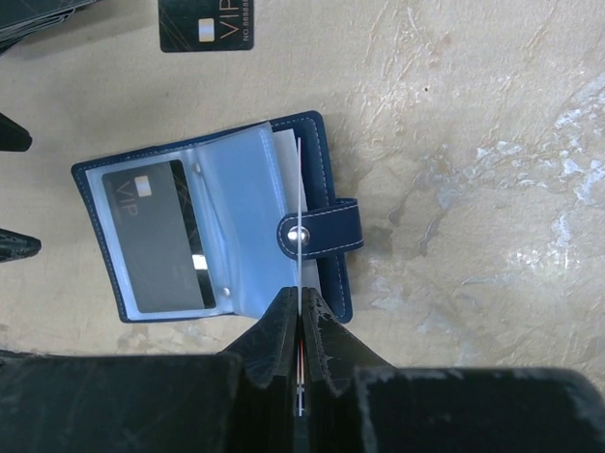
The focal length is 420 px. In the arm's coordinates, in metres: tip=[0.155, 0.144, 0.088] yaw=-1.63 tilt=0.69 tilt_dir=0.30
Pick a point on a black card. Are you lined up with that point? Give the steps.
Black card: pixel (206, 15)
Where the gripper would land if lowered vertically: (333, 263)
Gap right in the image ≈ -0.072 m
Gap up in the image ≈ 0.121 m
Image right, in the arm's axes = (cos(yaw), sin(yaw)) = (cos(-1.63), sin(-1.63)) = (-0.059, -0.998)
Image up, in the arm's axes = (-sin(yaw), cos(yaw)) = (0.998, -0.059)
Move = gap right × image right + gap up × image up = -0.072 × (-0.059, -0.998) + 0.121 × (0.998, -0.059) = (0.125, 0.065) m
New position = tip + move = (0.155, 0.144) + (0.125, 0.065) = (0.280, 0.209) m
Distance to move = √(0.125² + 0.065²) = 0.141 m
Lined up (within 0.02 m)? 0.141 ≥ 0.02, so no
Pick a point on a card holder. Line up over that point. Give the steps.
Card holder: pixel (231, 175)
Where the gripper would land if lowered vertically: (333, 263)
Gap right in the image ≈ -0.053 m
Gap up in the image ≈ 0.041 m
Image right, in the arm's axes = (cos(yaw), sin(yaw)) = (cos(-1.63), sin(-1.63)) = (-0.059, -0.998)
Image up, in the arm's axes = (-sin(yaw), cos(yaw)) = (0.998, -0.059)
Move = gap right × image right + gap up × image up = -0.053 × (-0.059, -0.998) + 0.041 × (0.998, -0.059) = (0.044, 0.050) m
New position = tip + move = (0.155, 0.144) + (0.044, 0.050) = (0.199, 0.194) m
Distance to move = √(0.044² + 0.050²) = 0.067 m
Lined up before the move (within 0.02 m)? 0.067 ≥ 0.02, so no
